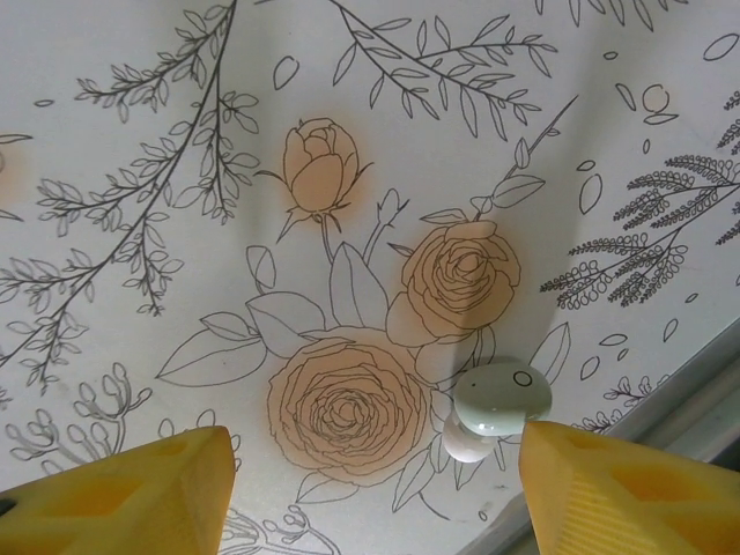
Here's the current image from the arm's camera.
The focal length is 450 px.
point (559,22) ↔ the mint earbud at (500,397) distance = 0.08 m.
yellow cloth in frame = No.
